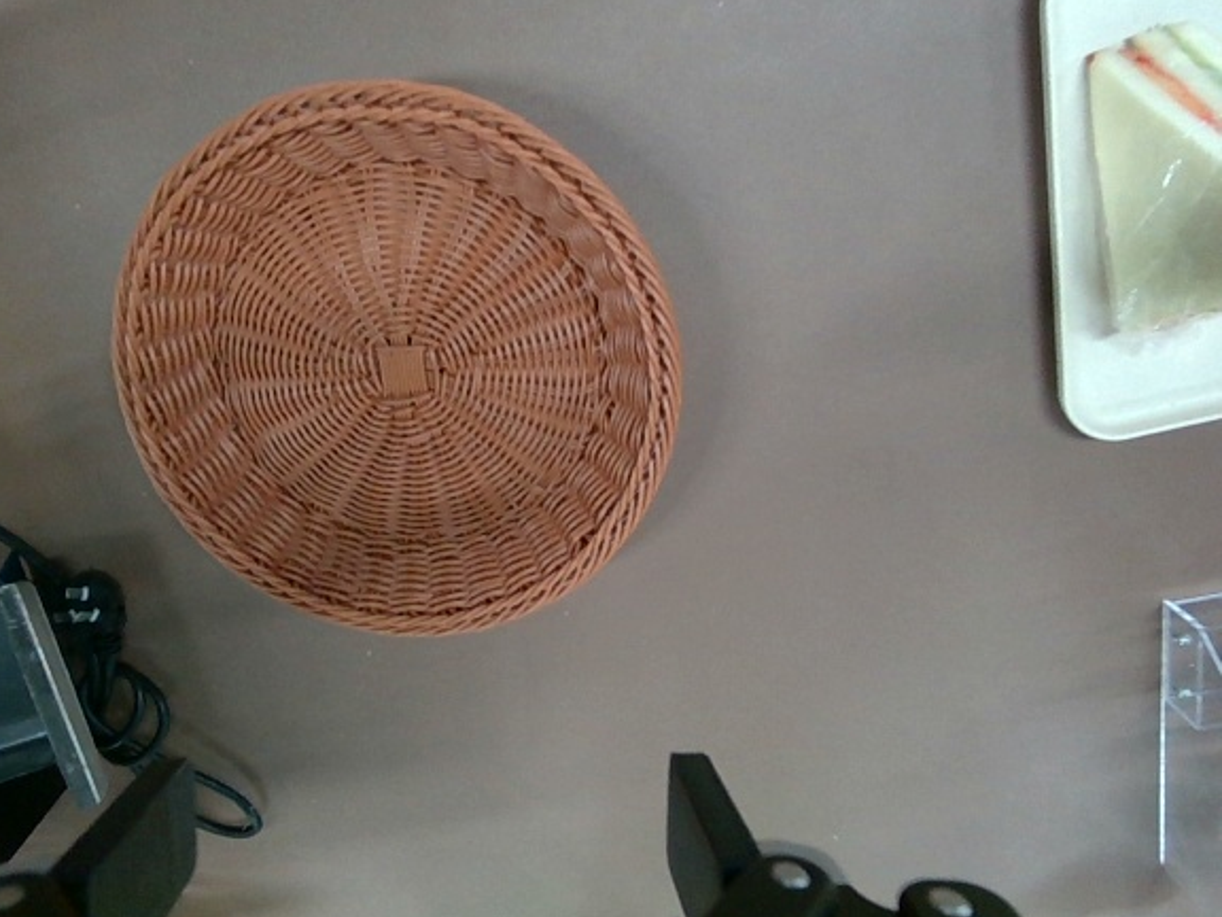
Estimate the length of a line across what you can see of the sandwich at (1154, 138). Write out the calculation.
Actual span ≈ 14.8 cm
Edges: (1154, 28), (1154, 330)
Span in the image = 330 - 28 = 302 px
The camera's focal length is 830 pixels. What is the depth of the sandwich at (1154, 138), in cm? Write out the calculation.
Distance = focal length · actual span / span in the image = 830 · 14.8 / 302 = 40.7 cm
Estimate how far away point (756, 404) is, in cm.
47.3
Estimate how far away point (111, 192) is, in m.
0.446
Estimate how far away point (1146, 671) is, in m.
0.525
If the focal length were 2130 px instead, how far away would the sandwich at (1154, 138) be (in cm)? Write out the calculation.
Distance = focal length · actual span / span in the image = 2130 · 14.8 / 302 = 104.4 cm
